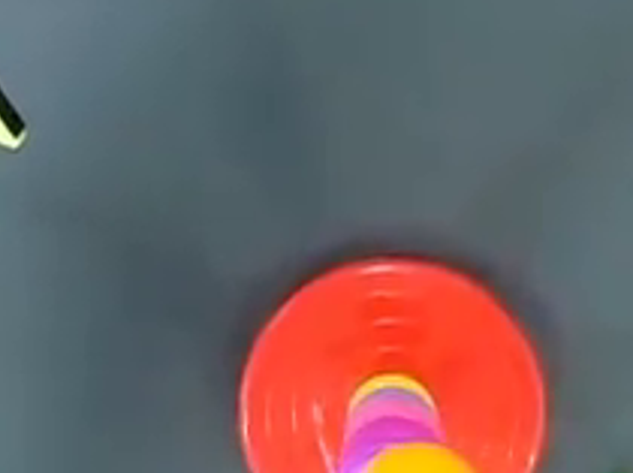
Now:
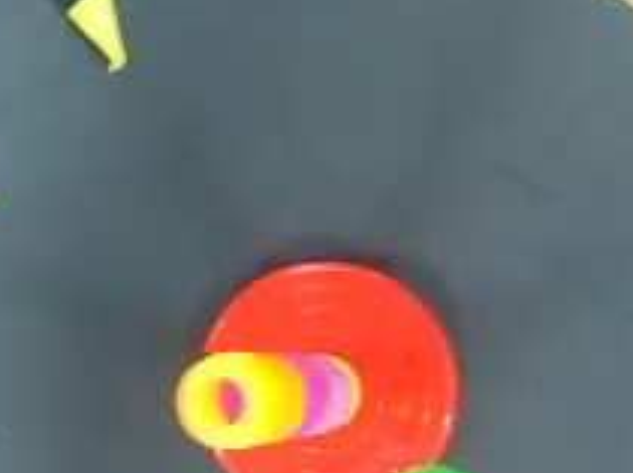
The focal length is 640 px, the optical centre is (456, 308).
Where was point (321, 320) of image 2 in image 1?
[399, 334]
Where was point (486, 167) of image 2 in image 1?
[618, 193]
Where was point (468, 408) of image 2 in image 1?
[550, 450]
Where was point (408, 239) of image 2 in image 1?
[516, 256]
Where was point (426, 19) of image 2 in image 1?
[582, 5]
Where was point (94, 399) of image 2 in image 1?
[108, 360]
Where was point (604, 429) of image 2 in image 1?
out of view
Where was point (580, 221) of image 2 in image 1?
out of view
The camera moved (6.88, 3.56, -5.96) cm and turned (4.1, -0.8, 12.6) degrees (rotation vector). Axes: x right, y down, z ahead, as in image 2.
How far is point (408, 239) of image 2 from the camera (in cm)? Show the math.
Same point in image 1: (516, 256)
Lens distortion: small
Without the rotation = (516, 256) rotated by (-4.1, 0.8, -12.6) degrees = (517, 289)
Parallax in x = 517 - 408 = 109 px
Pixels from centre = 517 - 456 = 61 px
Depth = (focal length * move right - pixels from centre * move ahead) / parallax = (640 * 6.88 - 61 * (-5.96)) / 109 = (4403.2 - (-363.56)) / 109 = 4766.76 / 109 = 43.7 cm
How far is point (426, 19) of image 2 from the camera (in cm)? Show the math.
Same point in image 1: (582, 5)
Lens distortion: too large to triangulate
Estimated depth: about 45.0 cm
